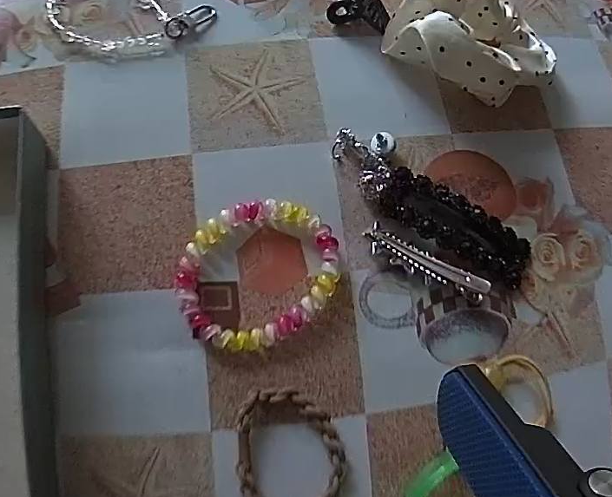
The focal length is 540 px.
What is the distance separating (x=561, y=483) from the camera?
3.00 inches

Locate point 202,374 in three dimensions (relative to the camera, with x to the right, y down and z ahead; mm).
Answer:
(-43, 54, 222)

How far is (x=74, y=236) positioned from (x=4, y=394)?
0.081 metres

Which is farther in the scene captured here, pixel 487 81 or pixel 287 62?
pixel 287 62

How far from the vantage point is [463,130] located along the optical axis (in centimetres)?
26.8

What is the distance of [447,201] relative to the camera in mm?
246

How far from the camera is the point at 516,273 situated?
246mm

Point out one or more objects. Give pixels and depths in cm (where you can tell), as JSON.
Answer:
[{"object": "cream polka-dot scrunchie", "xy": [466, 37], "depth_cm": 22.9}, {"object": "grey tray", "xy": [32, 228], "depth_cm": 20.7}, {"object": "black beaded clip", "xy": [453, 219], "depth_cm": 24.6}, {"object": "pink-yellow bead bracelet", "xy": [258, 277]}, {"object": "silver chain bracelet", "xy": [110, 16]}, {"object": "brown braided bracelet", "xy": [292, 460]}]

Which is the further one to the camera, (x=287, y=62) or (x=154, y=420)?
(x=287, y=62)

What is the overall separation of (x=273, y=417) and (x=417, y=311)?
7.9 centimetres

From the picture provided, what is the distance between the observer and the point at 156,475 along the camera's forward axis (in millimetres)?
207

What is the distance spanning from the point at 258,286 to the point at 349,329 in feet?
0.146

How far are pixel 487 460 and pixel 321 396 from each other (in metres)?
0.136

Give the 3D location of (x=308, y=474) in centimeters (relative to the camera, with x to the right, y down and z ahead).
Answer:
(0.4, 9.6, 21.5)

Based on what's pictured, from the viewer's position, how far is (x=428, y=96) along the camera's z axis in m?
0.272

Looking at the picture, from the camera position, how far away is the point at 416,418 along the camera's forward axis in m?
0.227

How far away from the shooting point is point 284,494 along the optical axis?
21.1cm

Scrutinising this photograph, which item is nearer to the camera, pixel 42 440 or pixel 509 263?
pixel 42 440
